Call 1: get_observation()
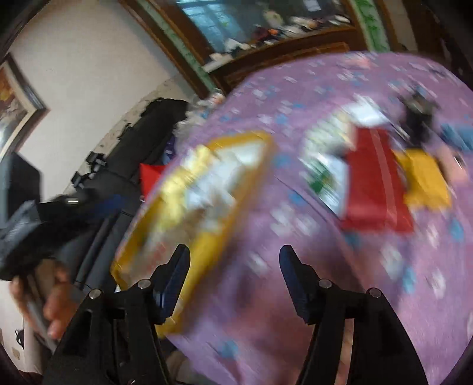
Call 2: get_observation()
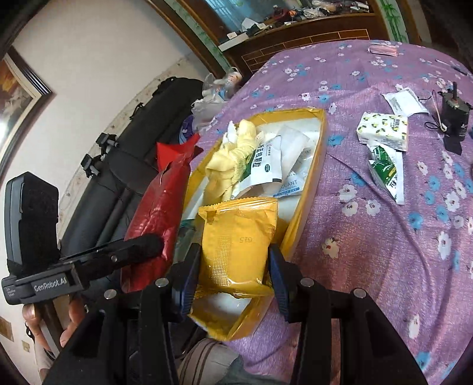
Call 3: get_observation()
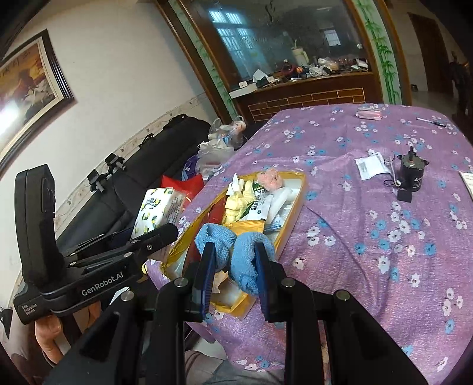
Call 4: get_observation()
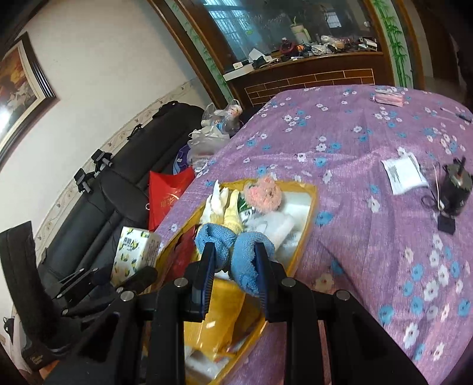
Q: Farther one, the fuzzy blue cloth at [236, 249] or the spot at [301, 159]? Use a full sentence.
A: Ranking the fuzzy blue cloth at [236, 249] and the spot at [301, 159] by depth, the farther comes out as the spot at [301, 159].
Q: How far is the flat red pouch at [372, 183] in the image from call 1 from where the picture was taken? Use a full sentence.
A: The depth of the flat red pouch at [372, 183] in the image from call 1 is 14.3 cm.
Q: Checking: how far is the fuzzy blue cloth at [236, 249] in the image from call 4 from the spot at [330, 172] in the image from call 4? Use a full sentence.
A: The Euclidean distance from the fuzzy blue cloth at [236, 249] in the image from call 4 to the spot at [330, 172] in the image from call 4 measures 23.3 cm.
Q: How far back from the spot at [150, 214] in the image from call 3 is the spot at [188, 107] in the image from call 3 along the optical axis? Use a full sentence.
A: The spot at [188, 107] in the image from call 3 is farther from the camera than the spot at [150, 214] in the image from call 3 by 148.3 cm.
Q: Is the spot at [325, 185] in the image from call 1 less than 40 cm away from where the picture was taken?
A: Yep.
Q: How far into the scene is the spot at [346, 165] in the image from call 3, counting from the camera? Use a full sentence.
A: The spot at [346, 165] in the image from call 3 appears at a camera distance of 36.4 cm.
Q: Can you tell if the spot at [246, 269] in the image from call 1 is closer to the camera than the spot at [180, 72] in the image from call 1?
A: Yep.
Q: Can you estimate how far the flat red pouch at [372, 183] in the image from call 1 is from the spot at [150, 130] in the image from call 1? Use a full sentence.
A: The vector from the spot at [150, 130] in the image from call 1 to the flat red pouch at [372, 183] in the image from call 1 has a length of 139.8 cm.
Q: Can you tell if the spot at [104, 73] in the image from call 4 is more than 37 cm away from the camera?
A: Yep.
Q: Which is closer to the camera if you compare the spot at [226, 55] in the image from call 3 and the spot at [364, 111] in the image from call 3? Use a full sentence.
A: Of the two, the spot at [226, 55] in the image from call 3 and the spot at [364, 111] in the image from call 3, the one nearest the camera is the spot at [364, 111] in the image from call 3.
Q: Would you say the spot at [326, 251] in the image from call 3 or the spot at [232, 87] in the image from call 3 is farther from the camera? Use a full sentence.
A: Of the two, the spot at [326, 251] in the image from call 3 and the spot at [232, 87] in the image from call 3, the farther is the spot at [232, 87] in the image from call 3.
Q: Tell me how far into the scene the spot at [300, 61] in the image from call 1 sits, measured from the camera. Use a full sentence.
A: The distance between the camera and the spot at [300, 61] in the image from call 1 comes out to 52.5 cm.
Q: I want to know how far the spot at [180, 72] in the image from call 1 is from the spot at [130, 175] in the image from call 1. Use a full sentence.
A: The straight-line distance between the spot at [180, 72] in the image from call 1 and the spot at [130, 175] in the image from call 1 is 106.5 cm.
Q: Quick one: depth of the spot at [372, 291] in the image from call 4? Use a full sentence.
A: The distance between the lens and the spot at [372, 291] in the image from call 4 is 13.7 cm.
